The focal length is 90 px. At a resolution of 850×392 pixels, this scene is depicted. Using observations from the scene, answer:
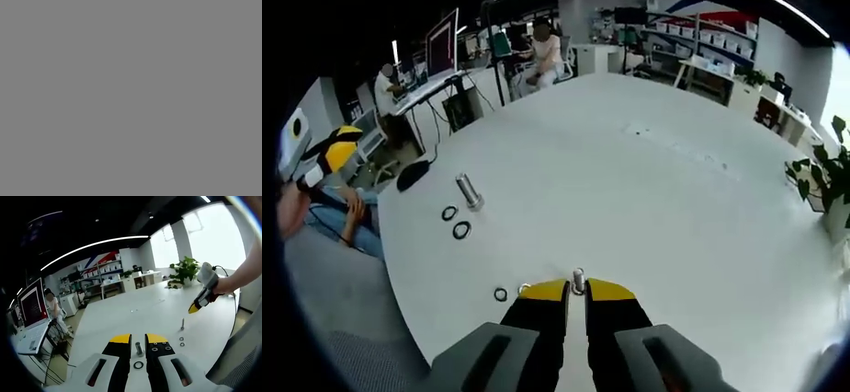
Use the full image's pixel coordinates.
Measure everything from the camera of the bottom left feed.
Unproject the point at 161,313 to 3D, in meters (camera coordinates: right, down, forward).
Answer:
(0.156, 0.111, 0.508)

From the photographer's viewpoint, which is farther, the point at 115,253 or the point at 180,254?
the point at 115,253

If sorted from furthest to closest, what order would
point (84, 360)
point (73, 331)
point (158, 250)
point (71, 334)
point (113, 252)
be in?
point (113, 252), point (158, 250), point (73, 331), point (71, 334), point (84, 360)

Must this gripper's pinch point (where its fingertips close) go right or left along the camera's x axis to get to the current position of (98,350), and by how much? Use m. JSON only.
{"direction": "left", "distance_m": 0.166}

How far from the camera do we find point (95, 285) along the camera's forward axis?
16.661 ft

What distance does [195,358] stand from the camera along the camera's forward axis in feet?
0.585

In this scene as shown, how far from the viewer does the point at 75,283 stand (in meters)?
3.083

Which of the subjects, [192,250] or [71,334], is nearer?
[71,334]

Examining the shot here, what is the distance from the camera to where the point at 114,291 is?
4607mm

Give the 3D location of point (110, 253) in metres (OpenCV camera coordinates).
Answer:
(-1.729, -2.853, 5.170)

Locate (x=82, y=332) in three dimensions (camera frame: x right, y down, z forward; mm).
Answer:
(-350, 240, 452)

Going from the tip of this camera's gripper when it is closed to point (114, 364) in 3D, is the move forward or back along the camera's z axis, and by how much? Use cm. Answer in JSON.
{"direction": "back", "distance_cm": 7.4}

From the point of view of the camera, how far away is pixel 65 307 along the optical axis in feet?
8.111

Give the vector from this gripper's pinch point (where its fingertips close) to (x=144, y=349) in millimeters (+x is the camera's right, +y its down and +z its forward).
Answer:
(33, 159, 166)

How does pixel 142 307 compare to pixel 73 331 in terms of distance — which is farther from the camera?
pixel 73 331

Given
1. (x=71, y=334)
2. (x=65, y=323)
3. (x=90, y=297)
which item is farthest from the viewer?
(x=90, y=297)

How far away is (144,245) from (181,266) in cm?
477.2

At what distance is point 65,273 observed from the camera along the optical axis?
14.139 feet

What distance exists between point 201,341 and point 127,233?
15.265 ft

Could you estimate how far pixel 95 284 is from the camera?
5039 mm

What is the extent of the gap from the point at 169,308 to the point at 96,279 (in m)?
5.437

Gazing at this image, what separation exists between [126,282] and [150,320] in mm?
2687

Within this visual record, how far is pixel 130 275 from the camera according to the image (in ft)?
11.288

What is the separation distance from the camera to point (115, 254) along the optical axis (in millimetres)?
5255

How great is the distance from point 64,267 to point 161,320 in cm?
666.5

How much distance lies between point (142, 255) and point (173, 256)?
2.921 metres

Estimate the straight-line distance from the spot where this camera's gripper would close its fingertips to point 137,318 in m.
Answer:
0.402
